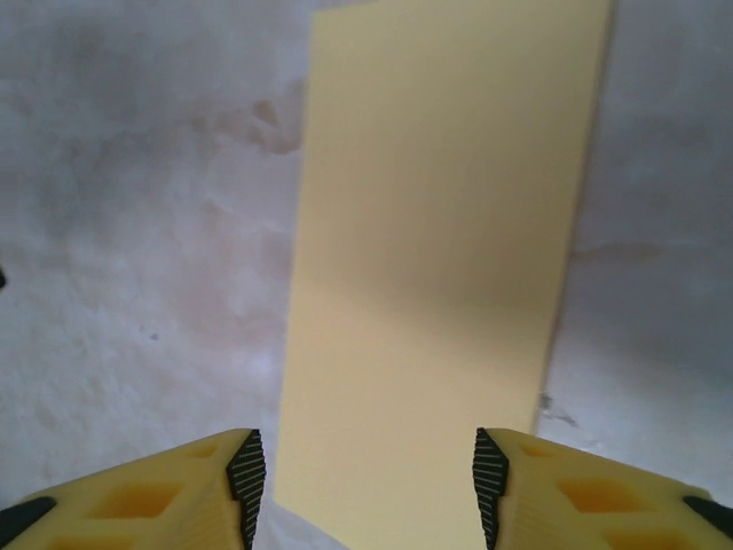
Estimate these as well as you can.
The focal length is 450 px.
How far would I have to move to get from point (364, 229) to point (337, 30) in a straight line?
A. 1.8 cm B. 3.5 cm C. 6.8 cm
C.
What's the 3D distance point (546, 163) to point (173, 478)?
A. 11.6 cm B. 4.0 cm C. 2.3 cm D. 6.8 cm
A.
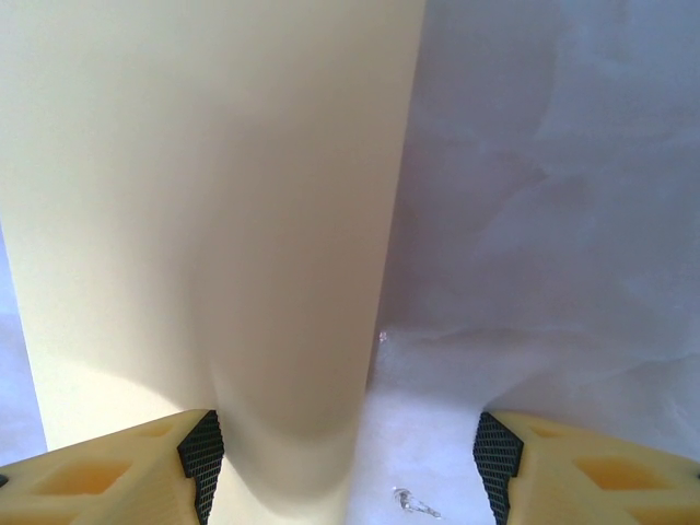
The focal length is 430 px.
How far would I have to move to get from point (120, 418) to point (319, 153) in a straight line?
A. 6.0 cm B. 8.8 cm
B.
What's the 3D distance point (211, 322) to point (103, 430)?
A. 5.2 cm B. 2.5 cm C. 3.6 cm D. 1.8 cm
A.
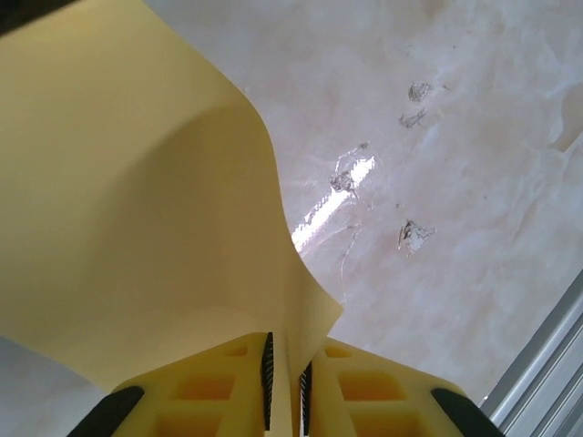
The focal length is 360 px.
How far would I have to move to get from point (237, 177) to point (123, 311) in a straight line?
A. 3.6 cm B. 5.3 cm
B.
What's the 3D distance point (190, 332) to point (380, 354)?
A. 15.3 cm B. 4.4 cm C. 8.2 cm D. 2.3 cm
C.
